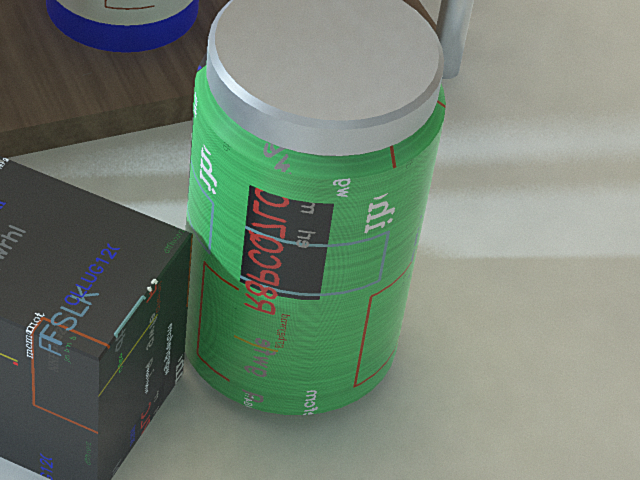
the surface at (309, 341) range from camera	23.5 inches.
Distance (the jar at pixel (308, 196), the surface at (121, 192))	6.9 inches.
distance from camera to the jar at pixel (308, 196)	21.5 inches.
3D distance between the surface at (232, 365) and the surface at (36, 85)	6.9 inches.
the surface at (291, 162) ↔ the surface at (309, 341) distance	3.2 inches.
